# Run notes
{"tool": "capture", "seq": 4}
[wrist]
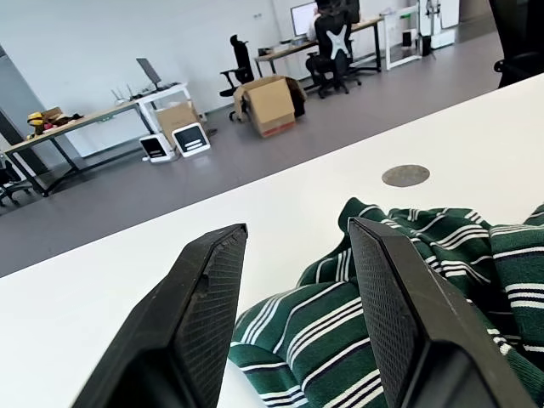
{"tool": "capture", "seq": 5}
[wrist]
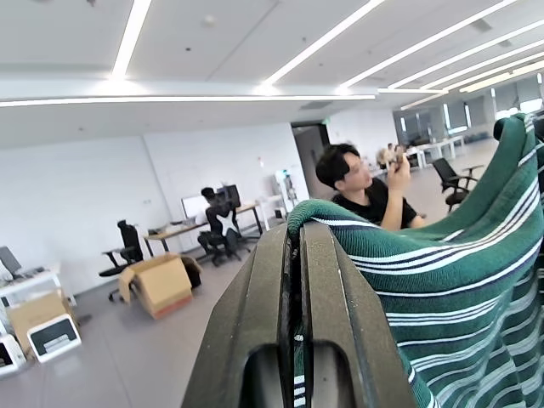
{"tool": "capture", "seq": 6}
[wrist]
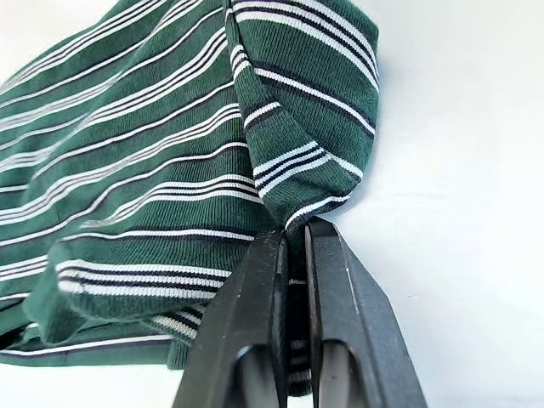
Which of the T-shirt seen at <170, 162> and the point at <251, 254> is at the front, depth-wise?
Should be the point at <251, 254>.
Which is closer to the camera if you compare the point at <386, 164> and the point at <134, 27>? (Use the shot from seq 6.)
It looks like the point at <386, 164> is nearer.
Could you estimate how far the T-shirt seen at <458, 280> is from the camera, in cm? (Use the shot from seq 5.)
Around 11 centimetres.
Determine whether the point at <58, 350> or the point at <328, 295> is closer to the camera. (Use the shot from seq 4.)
The point at <328, 295> is the nearer one.
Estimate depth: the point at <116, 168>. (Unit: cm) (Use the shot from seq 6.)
About 14 centimetres.
